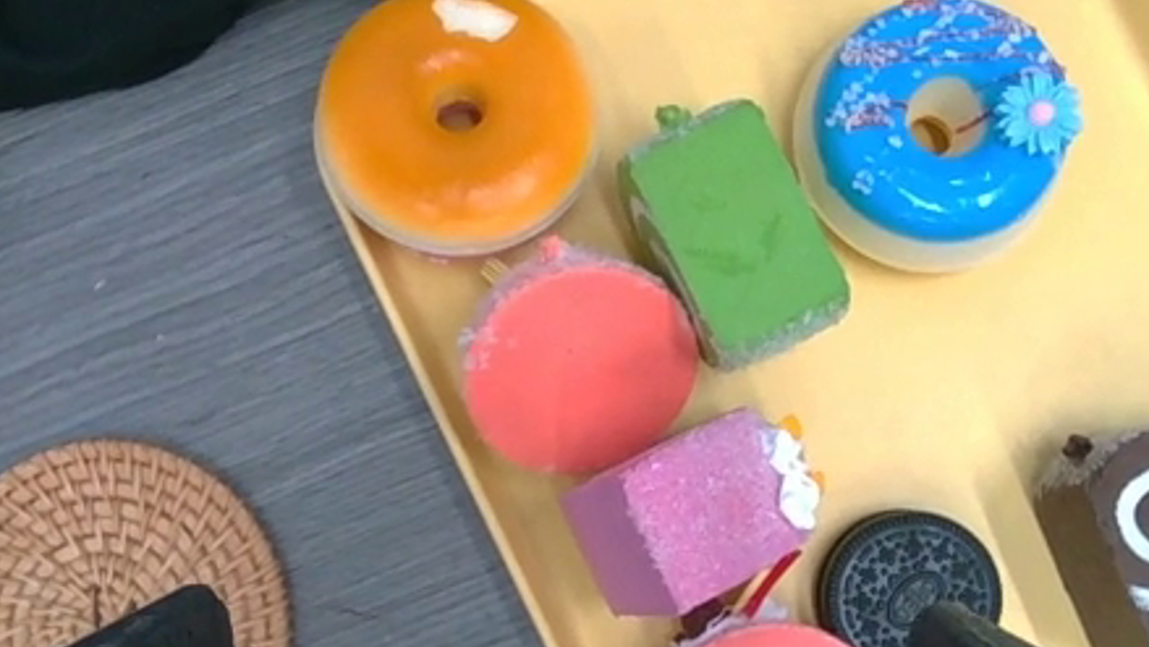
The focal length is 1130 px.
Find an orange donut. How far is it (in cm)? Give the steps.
Position in the image: (454, 129)
Opposite edges: (318, 119), (592, 119)
Size in pixels = 592 - 318 = 274 px
Physical size ≈ 6.7 cm
Distance from the camera = focal length · physical size / size in pixels = 1130 · 6.7 / 274 = 27.6 cm
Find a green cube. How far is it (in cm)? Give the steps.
Position in the image: (715, 200)
Opposite edges: (665, 107), (789, 347)
Size in pixels = √((789 - 665)² + (347 - 107)²) = 270 px
Physical size ≈ 6.4 cm
Distance from the camera = focal length · physical size / size in pixels = 1130 · 6.4 / 270 = 26.8 cm
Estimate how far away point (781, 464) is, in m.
0.255
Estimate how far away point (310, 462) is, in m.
0.303
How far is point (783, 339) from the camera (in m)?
0.261
